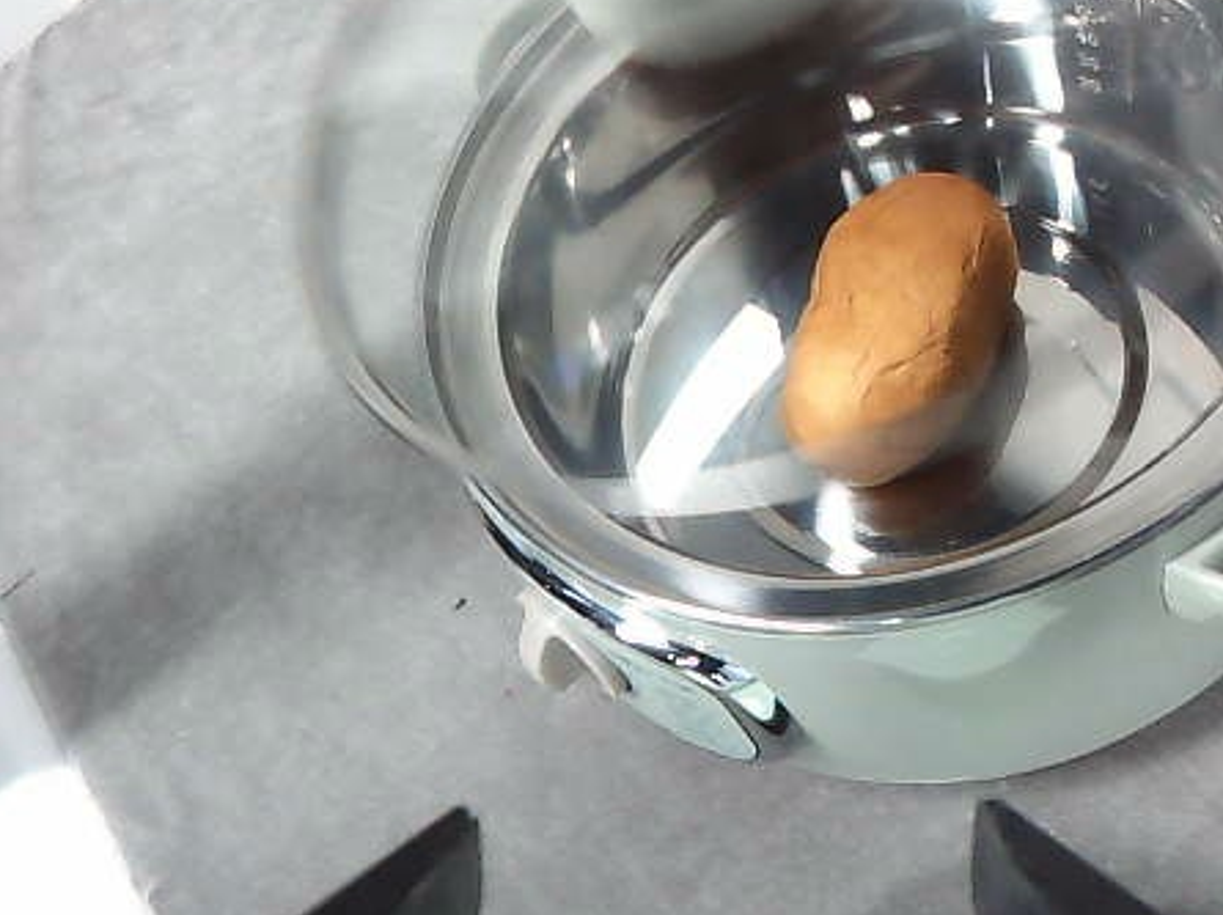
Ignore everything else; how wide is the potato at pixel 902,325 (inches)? 2.2in.
